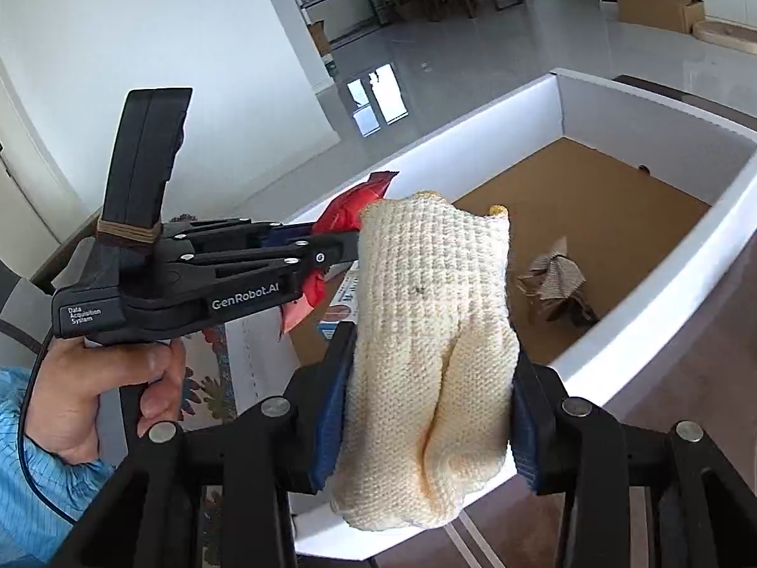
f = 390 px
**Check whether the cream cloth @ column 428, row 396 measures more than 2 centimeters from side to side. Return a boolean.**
true

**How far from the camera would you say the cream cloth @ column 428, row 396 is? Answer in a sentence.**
The distance between the camera and the cream cloth @ column 428, row 396 comes out to 9.6 centimeters.

